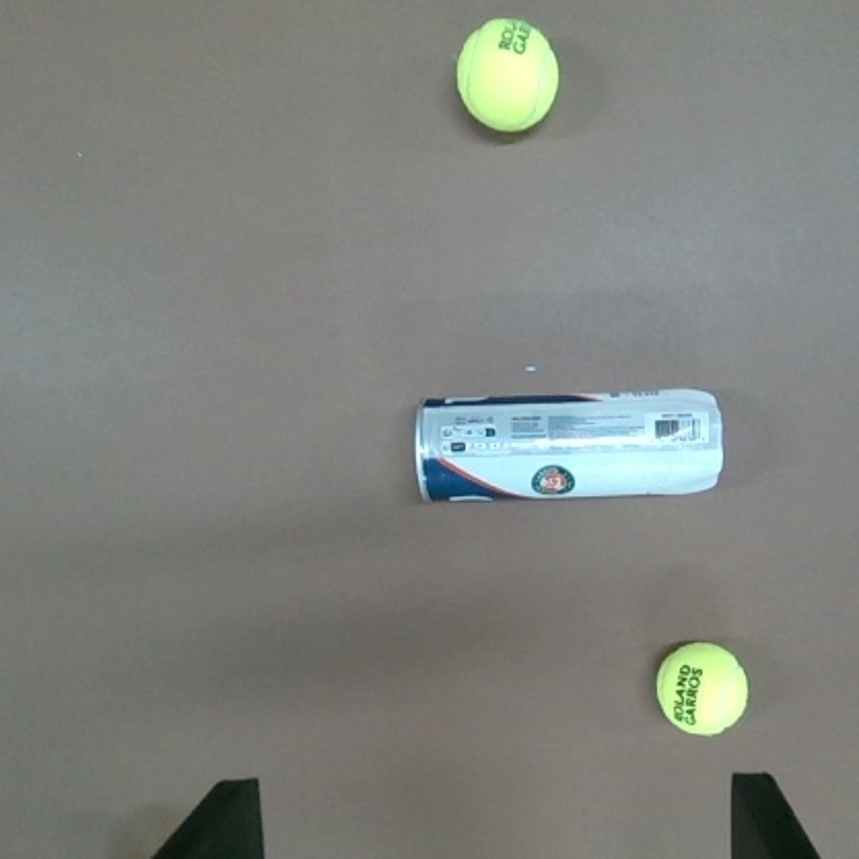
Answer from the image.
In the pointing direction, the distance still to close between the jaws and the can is 38.5 cm.
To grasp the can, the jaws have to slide right.
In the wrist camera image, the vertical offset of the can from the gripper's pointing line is 4.9 cm up.
